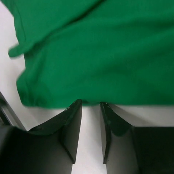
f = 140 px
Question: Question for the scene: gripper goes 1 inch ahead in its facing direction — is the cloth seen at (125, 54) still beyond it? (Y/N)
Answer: N.

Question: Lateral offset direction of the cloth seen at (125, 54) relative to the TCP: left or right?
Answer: Right.

